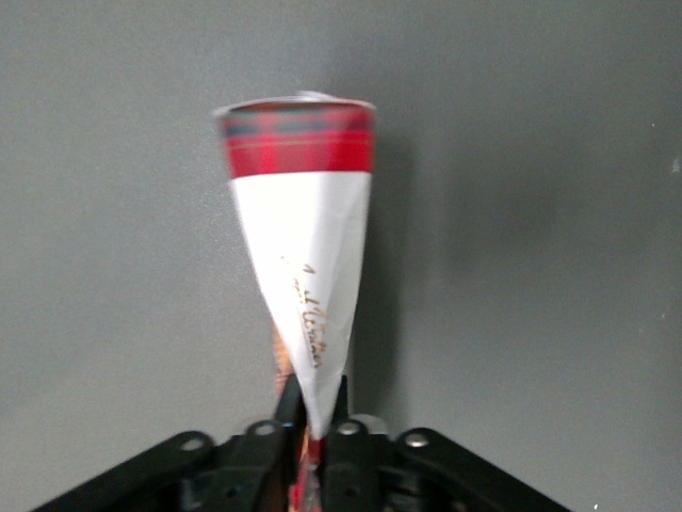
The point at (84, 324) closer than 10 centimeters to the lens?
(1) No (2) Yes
(1)
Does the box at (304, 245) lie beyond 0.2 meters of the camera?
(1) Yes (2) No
(2)
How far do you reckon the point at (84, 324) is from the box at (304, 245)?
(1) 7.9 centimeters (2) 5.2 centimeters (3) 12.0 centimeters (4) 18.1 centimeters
(4)
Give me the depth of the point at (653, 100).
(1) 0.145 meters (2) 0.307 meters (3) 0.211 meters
(3)
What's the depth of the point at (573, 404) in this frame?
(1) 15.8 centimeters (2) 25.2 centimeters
(2)
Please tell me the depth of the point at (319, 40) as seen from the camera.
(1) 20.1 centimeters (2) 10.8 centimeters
(1)
